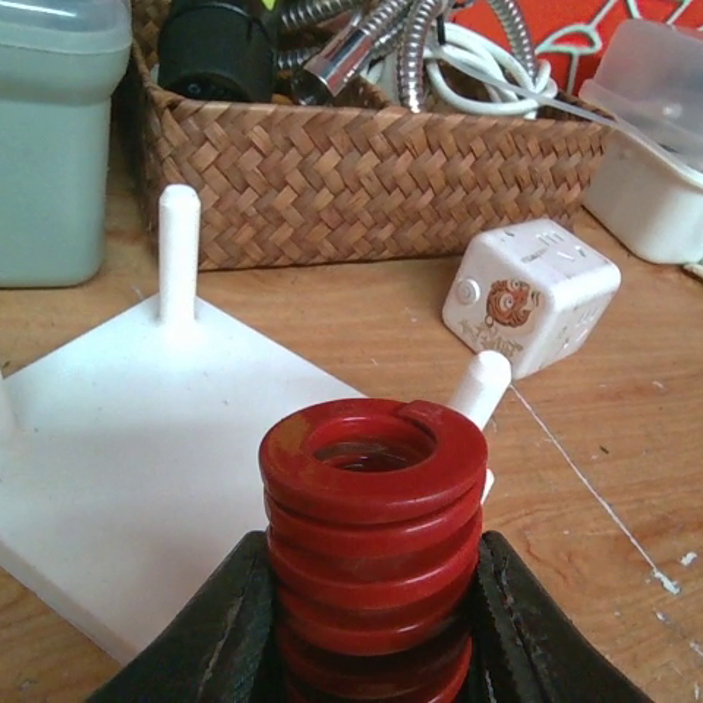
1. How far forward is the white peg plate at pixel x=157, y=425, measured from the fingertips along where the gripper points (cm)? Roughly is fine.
About 9 cm.
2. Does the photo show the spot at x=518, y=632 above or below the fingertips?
In the photo, the spot at x=518, y=632 is below the fingertips.
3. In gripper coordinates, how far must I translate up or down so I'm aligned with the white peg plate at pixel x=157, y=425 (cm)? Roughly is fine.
Move the gripper 3 cm down.
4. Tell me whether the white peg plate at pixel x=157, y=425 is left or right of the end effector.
I'm going with left.
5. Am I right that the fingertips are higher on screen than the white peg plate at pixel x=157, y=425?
Nope.
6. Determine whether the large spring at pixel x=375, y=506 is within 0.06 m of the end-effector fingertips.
yep
